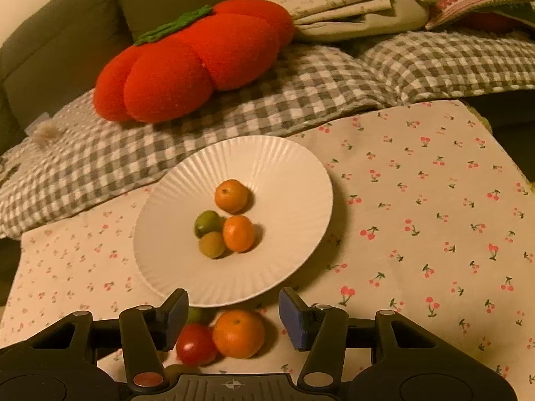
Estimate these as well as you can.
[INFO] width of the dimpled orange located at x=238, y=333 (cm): 4.4
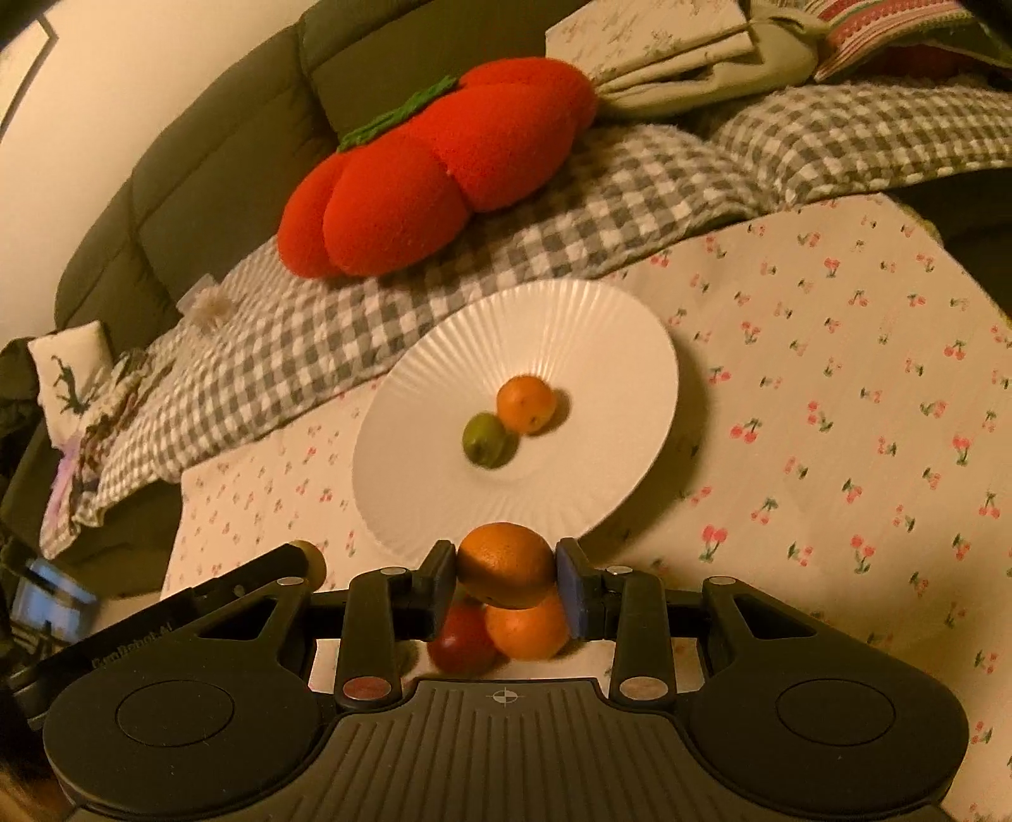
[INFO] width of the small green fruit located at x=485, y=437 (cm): 2.7
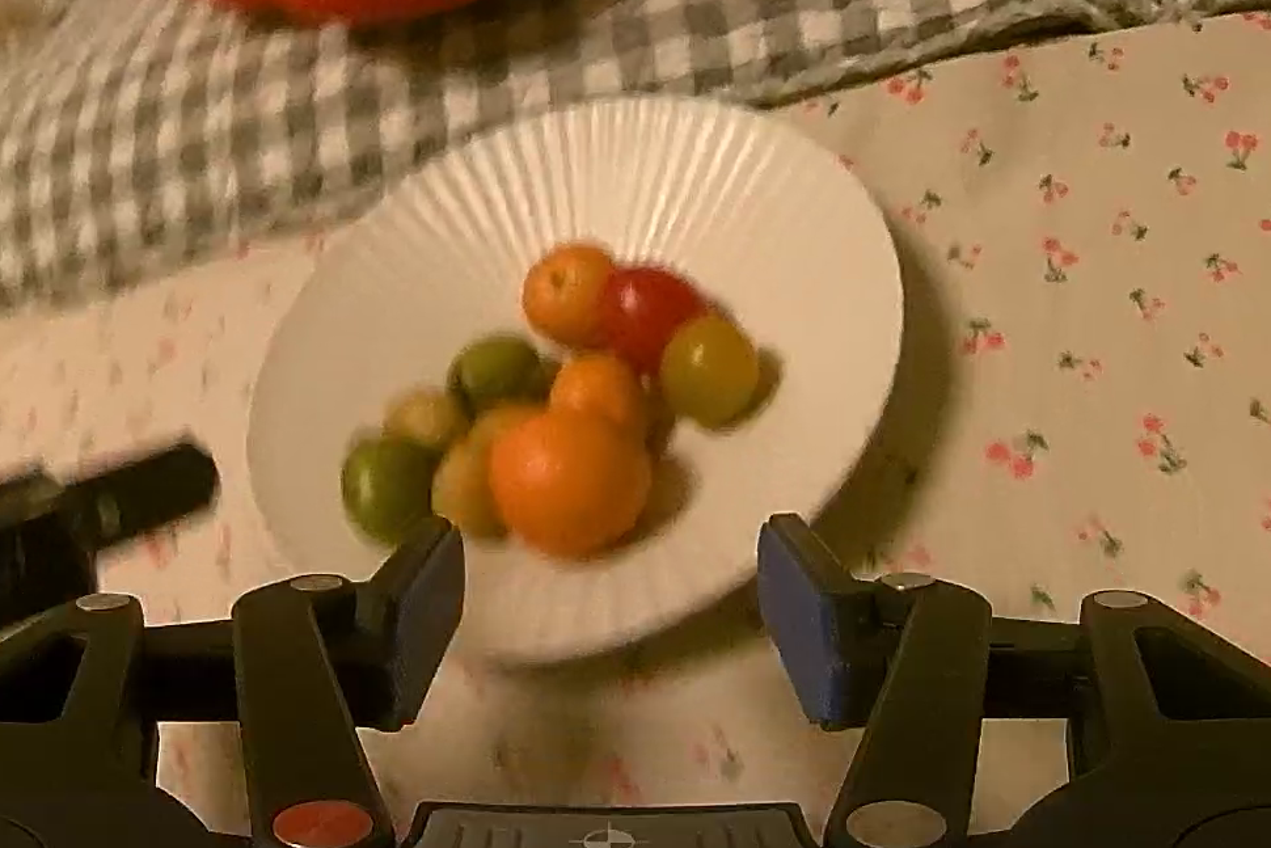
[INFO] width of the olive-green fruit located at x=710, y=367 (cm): 3.0
